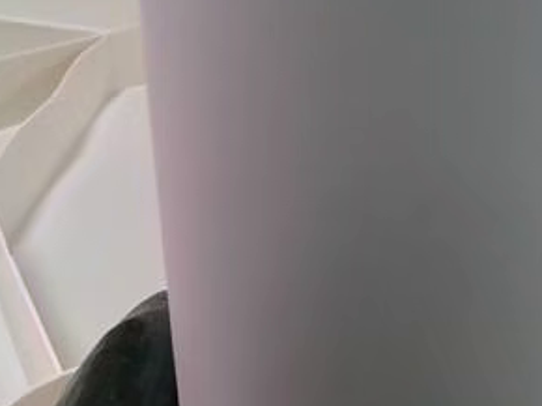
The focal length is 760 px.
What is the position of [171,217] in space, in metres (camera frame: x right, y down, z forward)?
(-0.008, 0.001, 0.059)

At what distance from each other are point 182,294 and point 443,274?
0.82 inches

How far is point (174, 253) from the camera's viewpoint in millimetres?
60

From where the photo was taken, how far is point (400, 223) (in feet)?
0.163

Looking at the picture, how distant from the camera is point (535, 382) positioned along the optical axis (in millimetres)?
53

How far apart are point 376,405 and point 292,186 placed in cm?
1.6

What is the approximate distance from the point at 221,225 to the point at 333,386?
14mm

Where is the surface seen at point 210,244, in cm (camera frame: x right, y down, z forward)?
(-0.4, 0.3, 5.5)

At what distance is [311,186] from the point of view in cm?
5.1

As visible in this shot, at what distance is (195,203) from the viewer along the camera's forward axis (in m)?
0.056

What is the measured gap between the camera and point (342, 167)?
0.050 m

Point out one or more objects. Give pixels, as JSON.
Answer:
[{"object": "leg", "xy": [419, 174]}]

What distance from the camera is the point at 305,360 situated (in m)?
0.053

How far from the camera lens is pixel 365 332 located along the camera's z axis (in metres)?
0.051
